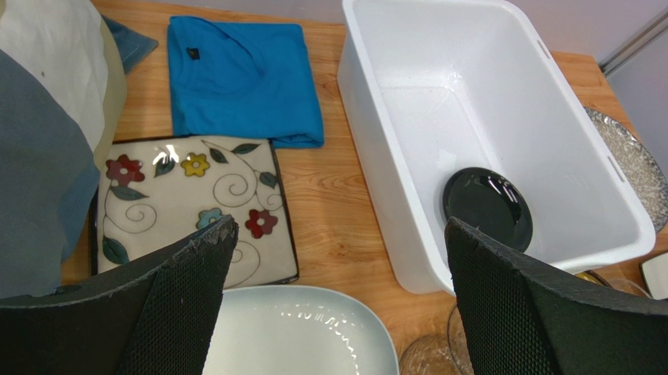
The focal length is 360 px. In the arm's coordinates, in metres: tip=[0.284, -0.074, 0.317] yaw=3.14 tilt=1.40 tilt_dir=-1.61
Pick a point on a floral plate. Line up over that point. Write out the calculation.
Floral plate: pixel (178, 180)
Going straight down, the gripper lands at: (275, 324)
Gap right in the picture ~ -0.138 m
Gap up in the picture ~ 0.164 m
Picture right, in the arm's axes = (cos(yaw), sin(yaw)) = (cos(3.14), sin(3.14)) = (-1.000, 0.002)
Picture up, in the arm's axes = (-sin(yaw), cos(yaw)) = (-0.002, -1.000)
Move = gap right * picture right + gap up * picture up = -0.138 * (-1.000, 0.002) + 0.164 * (-0.002, -1.000) = (0.138, -0.164) m
Target = tip + move = (0.284, -0.074) + (0.138, -0.164) = (0.422, -0.238) m
Distance to move = sqrt(0.138**2 + (-0.164)**2) = 0.214 m
Already lined up (within 0.02 m)? 0.214 >= 0.02, so no
